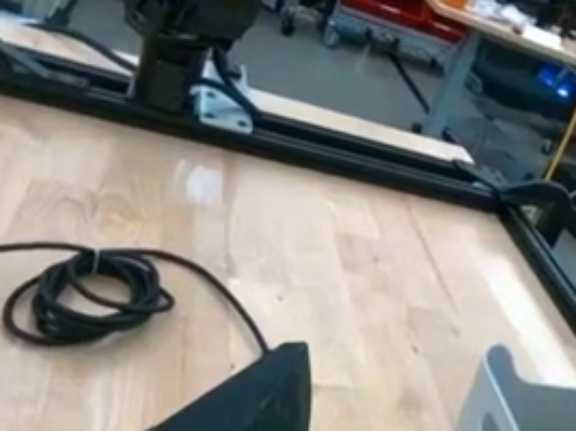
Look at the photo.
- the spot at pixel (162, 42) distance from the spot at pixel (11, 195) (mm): 203
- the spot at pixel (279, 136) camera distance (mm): 687
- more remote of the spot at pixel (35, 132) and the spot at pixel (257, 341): spot at pixel (35, 132)
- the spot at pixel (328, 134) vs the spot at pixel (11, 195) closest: spot at pixel (11, 195)
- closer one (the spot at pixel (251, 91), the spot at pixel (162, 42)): spot at pixel (162, 42)
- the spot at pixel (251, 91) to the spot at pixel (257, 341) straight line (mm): 411
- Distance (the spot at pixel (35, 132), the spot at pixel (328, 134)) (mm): 277
